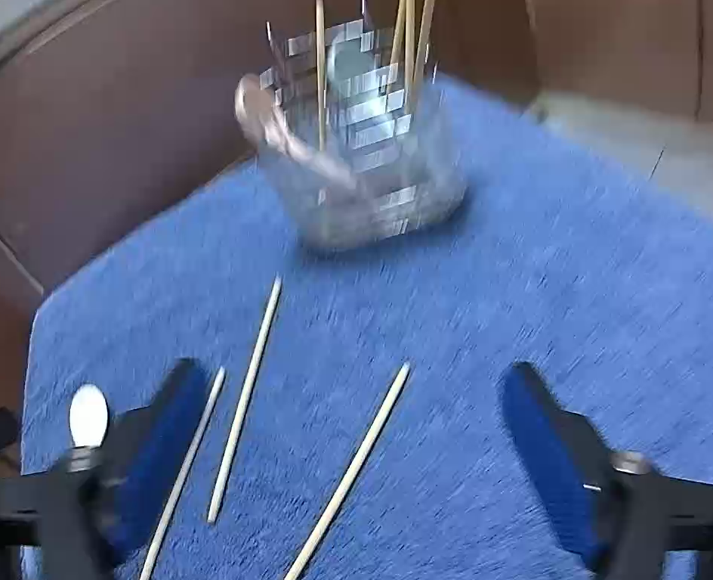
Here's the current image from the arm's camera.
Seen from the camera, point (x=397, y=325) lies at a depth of 311 millimetres.
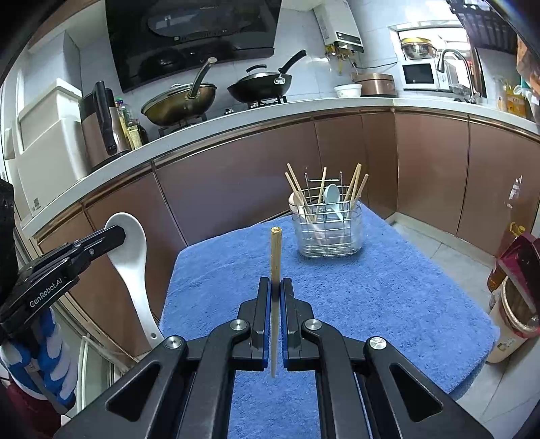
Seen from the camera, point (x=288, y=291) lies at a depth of 104 millimetres.
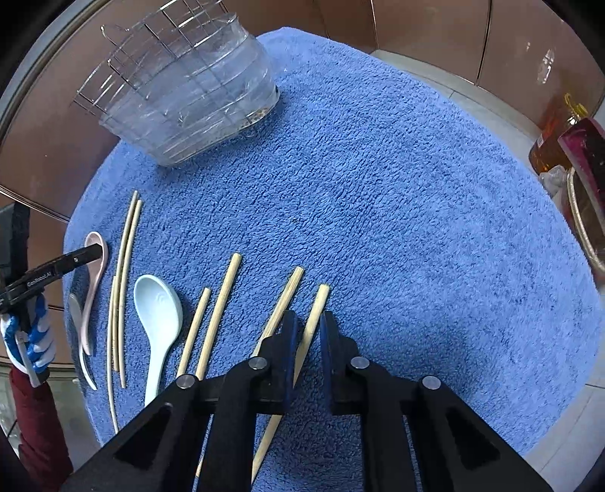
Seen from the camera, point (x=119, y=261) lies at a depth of 177 millimetres.
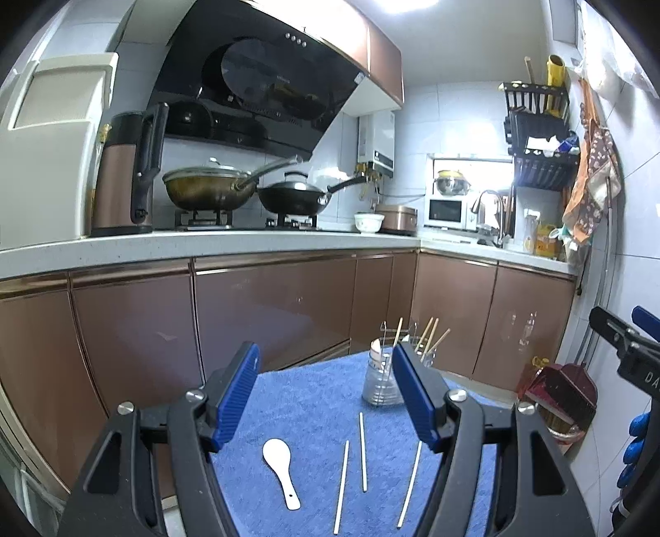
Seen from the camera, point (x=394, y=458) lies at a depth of 340 millimetres.
